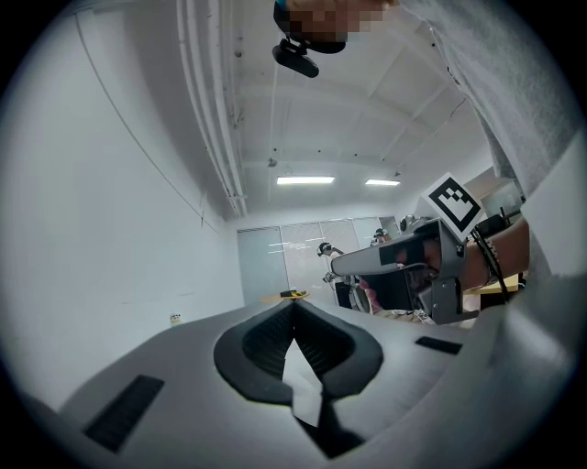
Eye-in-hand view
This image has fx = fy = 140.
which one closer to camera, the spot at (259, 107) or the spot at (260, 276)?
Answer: The spot at (259, 107).
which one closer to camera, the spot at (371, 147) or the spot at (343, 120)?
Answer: The spot at (343, 120).
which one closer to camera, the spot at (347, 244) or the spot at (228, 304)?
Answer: The spot at (228, 304).
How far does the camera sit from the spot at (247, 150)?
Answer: About 2.70 metres.
